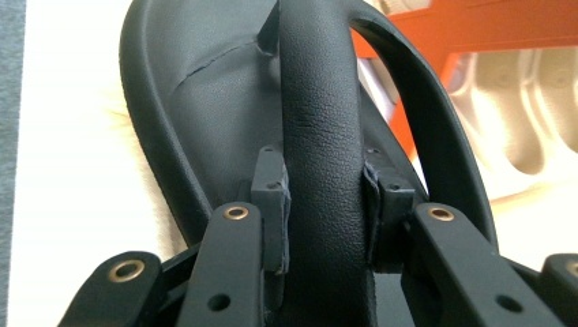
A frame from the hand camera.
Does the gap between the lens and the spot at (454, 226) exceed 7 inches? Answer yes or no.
No

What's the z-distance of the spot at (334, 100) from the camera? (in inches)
3.5 inches

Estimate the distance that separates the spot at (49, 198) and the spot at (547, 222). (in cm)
43.3 centimetres

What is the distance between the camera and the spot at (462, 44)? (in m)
0.186 metres

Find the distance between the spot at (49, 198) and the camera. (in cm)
15.2 centimetres

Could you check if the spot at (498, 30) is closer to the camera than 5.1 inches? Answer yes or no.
No

